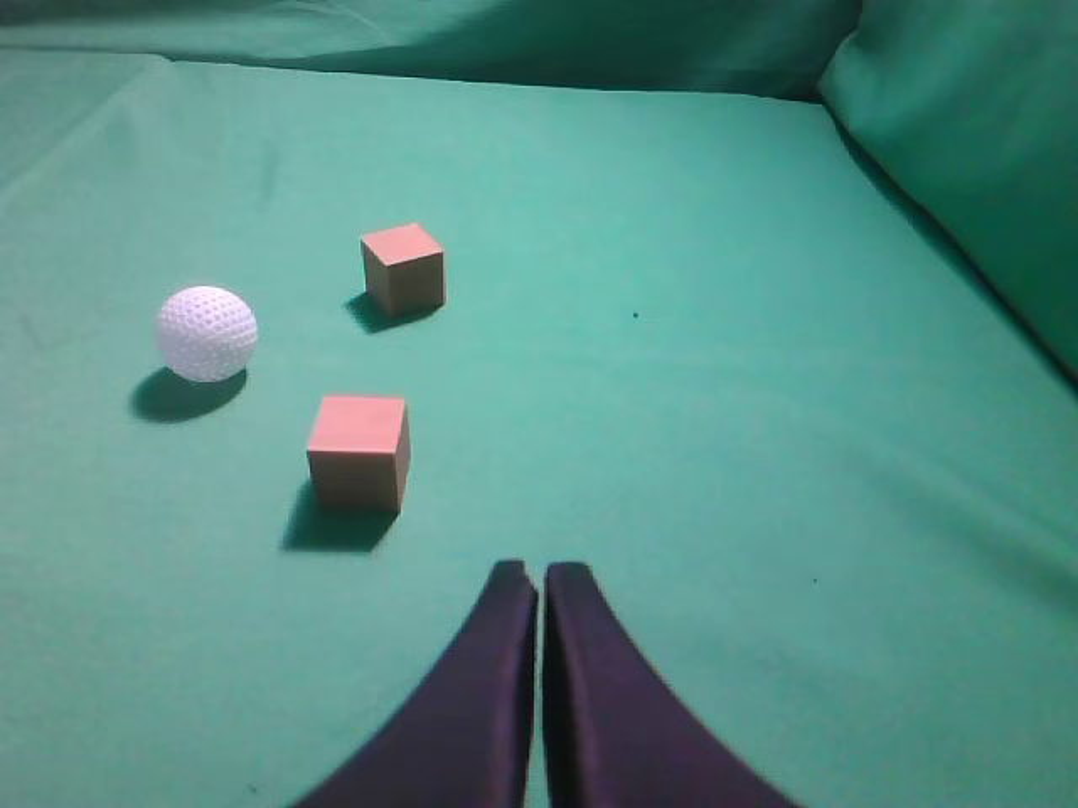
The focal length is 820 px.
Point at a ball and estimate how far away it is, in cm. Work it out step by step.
Location: (208, 329)
Edge pixels: (207, 287), (207, 381)
Apparent span = 381 − 287 = 94 px
Real span ≈ 3.9 cm
Distance from the camera = focal length × real span ÷ apparent span = 820 × 3.9 ÷ 94 = 34.0 cm
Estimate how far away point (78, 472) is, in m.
0.311
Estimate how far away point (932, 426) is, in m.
0.348
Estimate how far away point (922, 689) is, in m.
0.252
